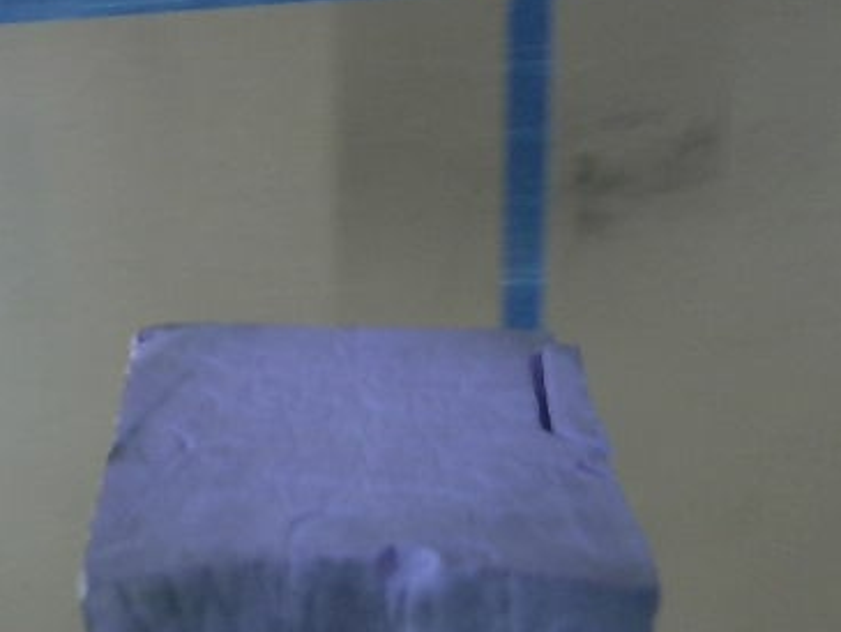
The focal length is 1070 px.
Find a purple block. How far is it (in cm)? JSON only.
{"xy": [360, 517], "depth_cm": 11.1}
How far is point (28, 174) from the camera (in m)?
0.24
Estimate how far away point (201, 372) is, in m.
0.14
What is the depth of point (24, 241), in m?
0.24
